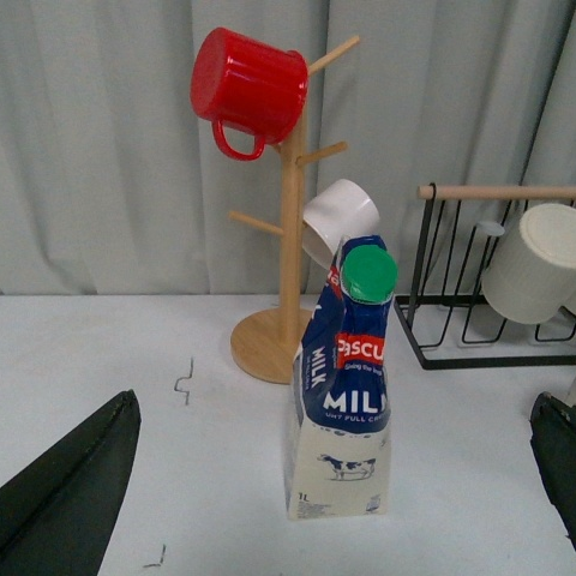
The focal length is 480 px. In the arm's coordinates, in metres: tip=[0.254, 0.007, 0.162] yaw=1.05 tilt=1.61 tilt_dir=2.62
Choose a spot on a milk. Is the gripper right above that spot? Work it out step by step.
Milk: at (343, 385)
Spot straight below the gripper: below the picture
Offset right in the picture ~ 0.029 m
Offset up in the picture ~ 0.136 m
Picture right, in the arm's axes = (cos(yaw), sin(yaw)) = (cos(1.05), sin(1.05)) = (0.498, 0.867)
Picture up, in the arm's axes = (-sin(yaw), cos(yaw)) = (-0.867, 0.498)
Move = offset right * picture right + offset up * picture up = 0.029 * (0.498, 0.867) + 0.136 * (-0.867, 0.498) = (-0.103, 0.093) m
Target = tip + move = (0.254, 0.007) + (-0.103, 0.093) = (0.151, 0.100) m
Distance to move = sqrt((-0.103)**2 + 0.093**2) = 0.139 m
Lined up (within 0.02 m)? 0.139 >= 0.02, so no
